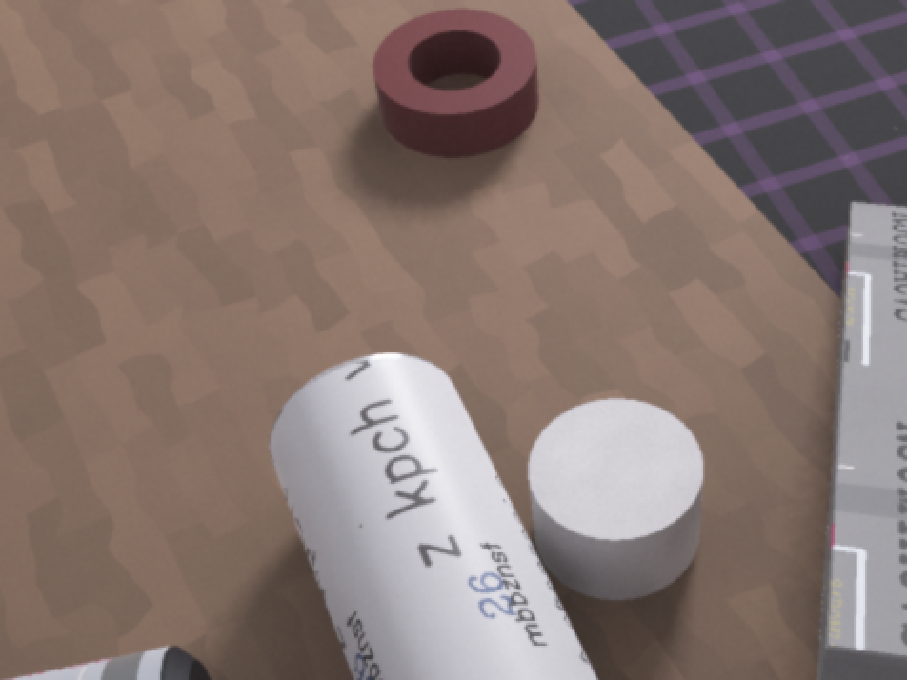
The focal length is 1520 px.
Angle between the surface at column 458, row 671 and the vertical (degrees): 78
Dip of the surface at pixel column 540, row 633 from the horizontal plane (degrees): 37
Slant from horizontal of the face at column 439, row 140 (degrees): 90
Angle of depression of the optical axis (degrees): 48
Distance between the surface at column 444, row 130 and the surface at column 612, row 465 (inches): 6.4
